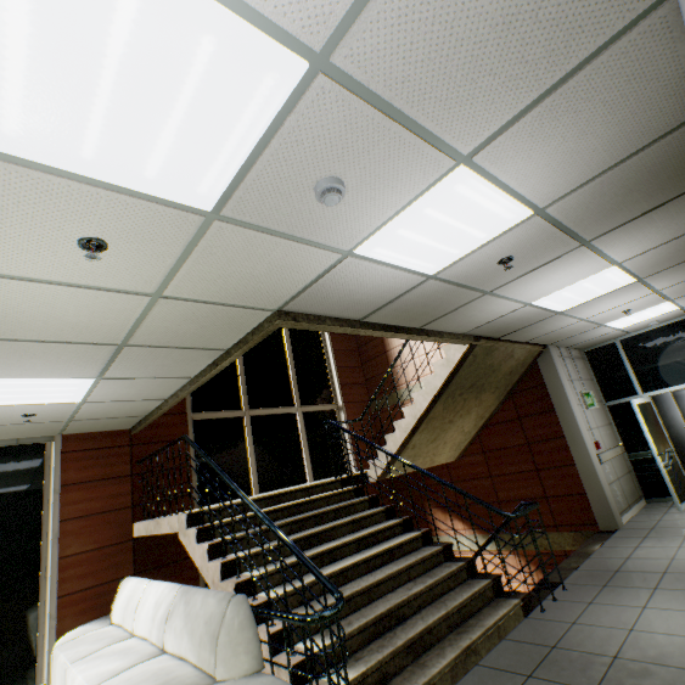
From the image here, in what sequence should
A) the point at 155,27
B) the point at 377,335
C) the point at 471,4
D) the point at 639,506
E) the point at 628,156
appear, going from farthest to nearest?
the point at 639,506 → the point at 377,335 → the point at 628,156 → the point at 471,4 → the point at 155,27

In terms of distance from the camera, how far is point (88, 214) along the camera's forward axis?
6.49 ft

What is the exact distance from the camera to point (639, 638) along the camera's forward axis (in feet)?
10.8

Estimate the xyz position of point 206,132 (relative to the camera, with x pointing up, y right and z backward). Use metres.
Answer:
(0.89, -0.58, -1.66)

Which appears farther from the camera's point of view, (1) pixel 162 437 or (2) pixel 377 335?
(1) pixel 162 437

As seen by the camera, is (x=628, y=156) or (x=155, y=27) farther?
(x=628, y=156)

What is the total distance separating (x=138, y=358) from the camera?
3913mm

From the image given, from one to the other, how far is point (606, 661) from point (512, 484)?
16.1ft

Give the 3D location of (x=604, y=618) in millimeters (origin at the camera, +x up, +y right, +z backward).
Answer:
(-2666, 2533, -3727)

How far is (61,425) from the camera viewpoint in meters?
5.77

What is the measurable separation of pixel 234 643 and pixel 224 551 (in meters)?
1.43

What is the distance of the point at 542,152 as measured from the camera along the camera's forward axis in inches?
85.6

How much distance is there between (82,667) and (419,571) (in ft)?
11.5

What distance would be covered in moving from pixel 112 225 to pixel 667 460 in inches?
363

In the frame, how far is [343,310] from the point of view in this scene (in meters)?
3.80

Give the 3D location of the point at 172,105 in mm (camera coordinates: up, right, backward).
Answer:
(922, -659, -1519)

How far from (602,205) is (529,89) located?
1552 mm

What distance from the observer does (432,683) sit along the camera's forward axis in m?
3.13

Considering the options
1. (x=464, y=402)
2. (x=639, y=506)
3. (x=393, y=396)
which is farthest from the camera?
(x=393, y=396)

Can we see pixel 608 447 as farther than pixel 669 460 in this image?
Yes

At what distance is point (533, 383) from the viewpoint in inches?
298

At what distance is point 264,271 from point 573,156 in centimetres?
210

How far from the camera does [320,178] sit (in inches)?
80.3
